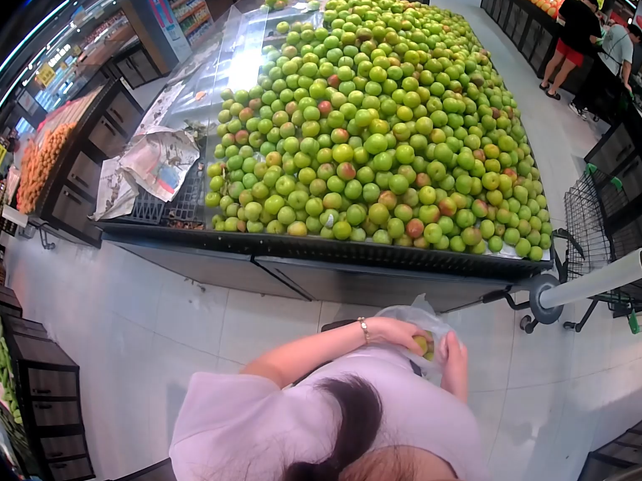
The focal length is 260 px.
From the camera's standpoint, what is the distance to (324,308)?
4.450 ft

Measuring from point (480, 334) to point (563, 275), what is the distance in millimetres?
554

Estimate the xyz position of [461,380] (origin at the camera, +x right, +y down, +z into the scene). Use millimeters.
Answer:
(217, 219, 316)

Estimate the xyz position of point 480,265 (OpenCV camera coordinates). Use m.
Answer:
(0.375, 0.059, 0.526)

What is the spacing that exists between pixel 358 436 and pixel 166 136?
89.5 cm

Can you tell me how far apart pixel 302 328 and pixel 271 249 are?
87.1cm

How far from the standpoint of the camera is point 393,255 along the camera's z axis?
1.825 feet

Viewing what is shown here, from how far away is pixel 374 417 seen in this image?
17.3 cm

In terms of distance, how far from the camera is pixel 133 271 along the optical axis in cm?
153.6

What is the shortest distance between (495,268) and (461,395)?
1.144 feet

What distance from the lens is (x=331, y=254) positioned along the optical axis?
0.616 meters

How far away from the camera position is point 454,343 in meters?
0.349

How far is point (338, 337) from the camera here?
1.369ft

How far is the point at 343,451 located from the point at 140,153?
2.921 ft

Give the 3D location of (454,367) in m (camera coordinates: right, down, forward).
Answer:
(0.206, 0.198, 0.327)

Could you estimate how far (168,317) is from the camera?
1.378 metres

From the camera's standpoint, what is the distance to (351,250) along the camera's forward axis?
22.50 inches
